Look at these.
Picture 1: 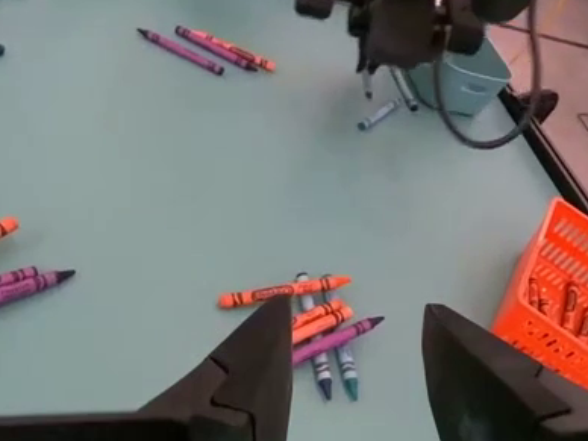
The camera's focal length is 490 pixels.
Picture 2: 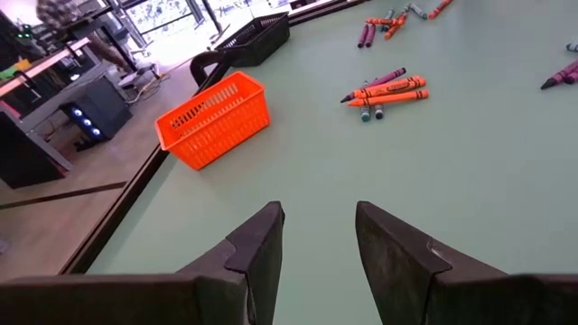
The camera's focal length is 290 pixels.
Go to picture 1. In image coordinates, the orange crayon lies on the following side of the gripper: left.
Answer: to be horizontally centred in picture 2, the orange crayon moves left.
